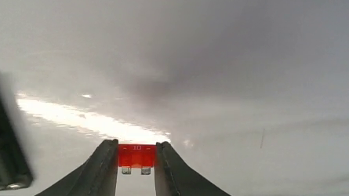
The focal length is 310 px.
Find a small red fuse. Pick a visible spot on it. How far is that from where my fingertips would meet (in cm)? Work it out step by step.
Where the fingertips would meet: at (130, 147), depth ~ 14.9 cm
Small red fuse: at (136, 154), depth ~ 14.1 cm
Ahead = object depth - fingertip depth = 14.1 - 14.9 = -0.8 cm
Right of the fingertips ~ 0.3 cm
Down from the fingertips ~ 0.2 cm
Straight-line distance = sqrt(ahead**2 + right**2 + down**2) = sqrt((-0.8)**2 + 0.3**2 + 0.2**2) = 0.9 cm
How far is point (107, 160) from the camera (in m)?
0.112
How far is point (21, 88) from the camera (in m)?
0.177
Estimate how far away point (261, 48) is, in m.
0.158
